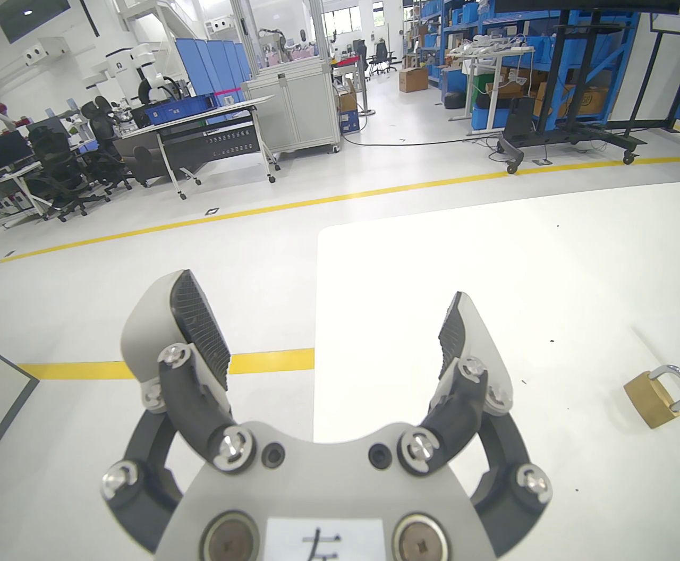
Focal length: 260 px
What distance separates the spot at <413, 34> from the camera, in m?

4.74 metres

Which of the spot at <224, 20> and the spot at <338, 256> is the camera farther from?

the spot at <224, 20>

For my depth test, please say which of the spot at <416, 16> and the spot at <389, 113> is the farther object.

the spot at <416, 16>

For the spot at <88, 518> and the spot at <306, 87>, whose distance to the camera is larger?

the spot at <306, 87>

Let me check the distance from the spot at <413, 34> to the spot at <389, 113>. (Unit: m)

2.80 metres

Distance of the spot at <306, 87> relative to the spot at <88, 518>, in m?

3.29 metres

